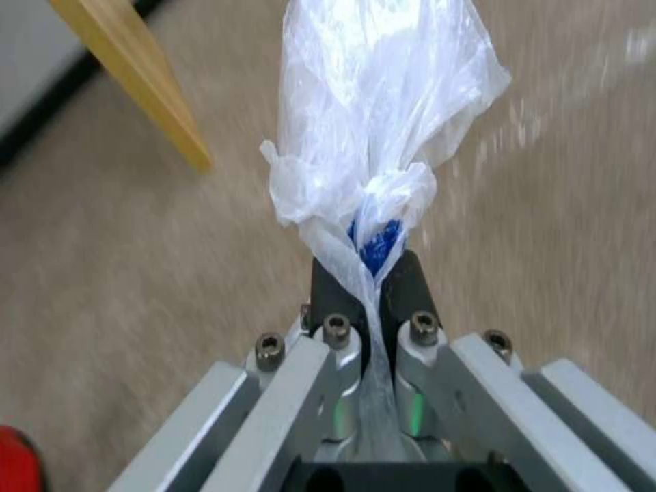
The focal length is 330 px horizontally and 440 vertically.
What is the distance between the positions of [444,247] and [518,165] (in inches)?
4.32

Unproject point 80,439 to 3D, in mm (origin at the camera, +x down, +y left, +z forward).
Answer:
(200, 341, 450)

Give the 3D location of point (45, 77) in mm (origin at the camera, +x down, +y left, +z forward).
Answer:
(-285, 650, 759)

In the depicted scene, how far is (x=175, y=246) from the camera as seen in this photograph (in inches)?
20.27

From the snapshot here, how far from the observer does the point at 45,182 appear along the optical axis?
0.715 metres

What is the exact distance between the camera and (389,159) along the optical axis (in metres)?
0.118

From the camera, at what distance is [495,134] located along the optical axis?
0.395m

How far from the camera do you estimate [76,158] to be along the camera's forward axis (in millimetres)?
708

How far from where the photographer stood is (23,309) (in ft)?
1.939

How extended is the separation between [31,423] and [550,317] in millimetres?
690

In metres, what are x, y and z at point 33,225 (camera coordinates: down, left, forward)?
(-0.027, 0.602, 0.673)

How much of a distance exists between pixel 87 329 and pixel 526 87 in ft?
2.218

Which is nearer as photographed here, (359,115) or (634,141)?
(359,115)

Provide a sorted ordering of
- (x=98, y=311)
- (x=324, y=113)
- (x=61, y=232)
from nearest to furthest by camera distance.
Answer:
1. (x=324, y=113)
2. (x=98, y=311)
3. (x=61, y=232)

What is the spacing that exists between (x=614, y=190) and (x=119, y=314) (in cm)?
64.2

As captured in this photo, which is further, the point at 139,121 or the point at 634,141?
the point at 139,121

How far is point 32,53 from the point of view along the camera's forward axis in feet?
2.385

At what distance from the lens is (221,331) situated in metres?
0.432

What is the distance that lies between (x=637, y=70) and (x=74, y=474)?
768 millimetres

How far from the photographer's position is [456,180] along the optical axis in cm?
39.2

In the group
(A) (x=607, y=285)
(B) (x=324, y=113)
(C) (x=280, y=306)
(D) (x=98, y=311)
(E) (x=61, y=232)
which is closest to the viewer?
(B) (x=324, y=113)

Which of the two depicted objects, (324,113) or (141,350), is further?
(141,350)

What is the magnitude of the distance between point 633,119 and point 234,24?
651 mm
